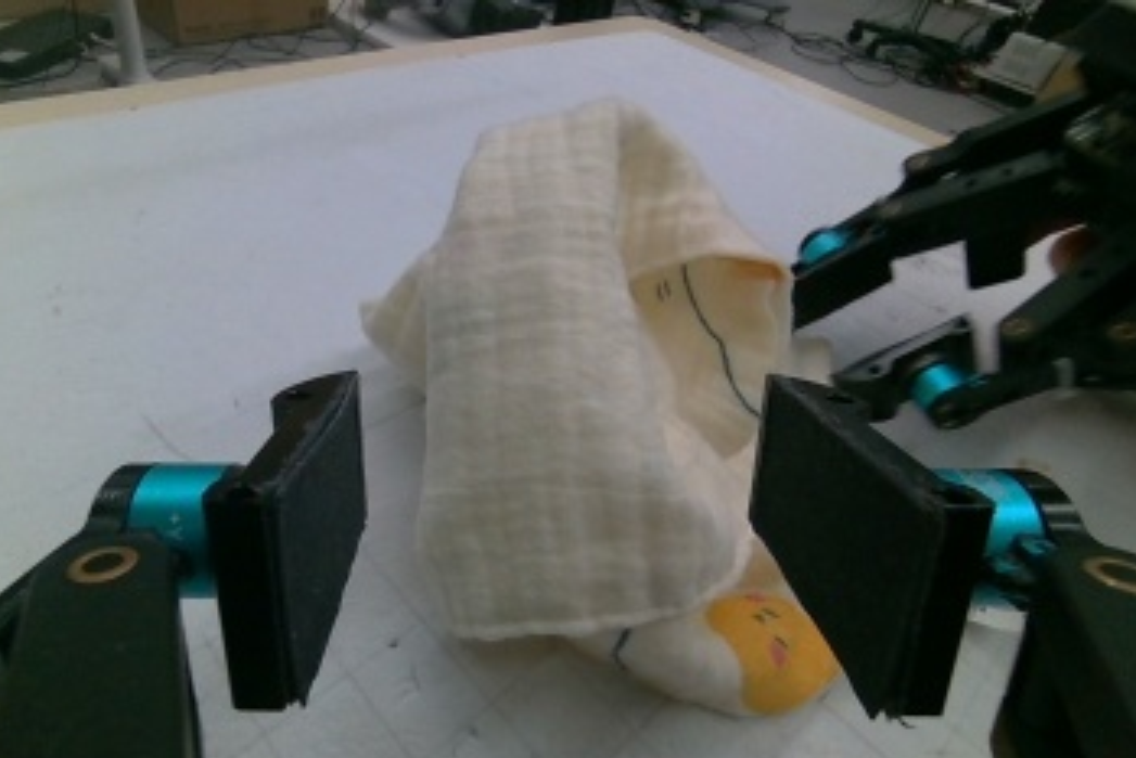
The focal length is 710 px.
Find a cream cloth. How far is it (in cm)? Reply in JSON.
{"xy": [581, 323], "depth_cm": 13.3}
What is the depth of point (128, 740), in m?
0.05
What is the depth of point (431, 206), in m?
0.30
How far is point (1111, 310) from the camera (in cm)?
19.0
